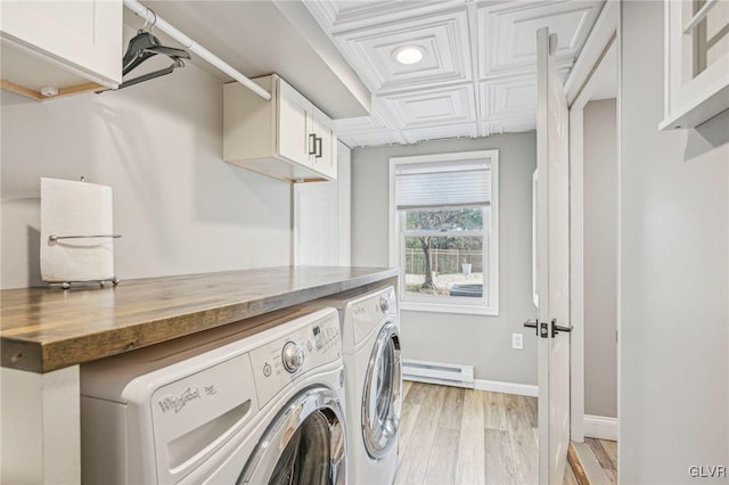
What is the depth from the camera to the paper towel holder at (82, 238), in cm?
101.2
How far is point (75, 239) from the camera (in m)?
1.028
